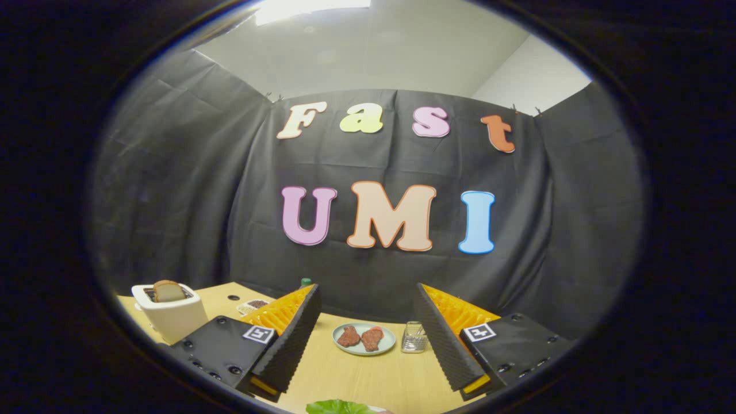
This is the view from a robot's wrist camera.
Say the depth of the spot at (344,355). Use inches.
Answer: about 15.2 in
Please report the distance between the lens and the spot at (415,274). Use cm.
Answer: about 75.4 cm
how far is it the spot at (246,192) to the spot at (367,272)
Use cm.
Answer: about 83.5 cm
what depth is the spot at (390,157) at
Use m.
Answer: about 0.864 m
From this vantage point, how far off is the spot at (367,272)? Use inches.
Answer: about 30.7 in
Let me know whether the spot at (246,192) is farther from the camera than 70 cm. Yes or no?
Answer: yes
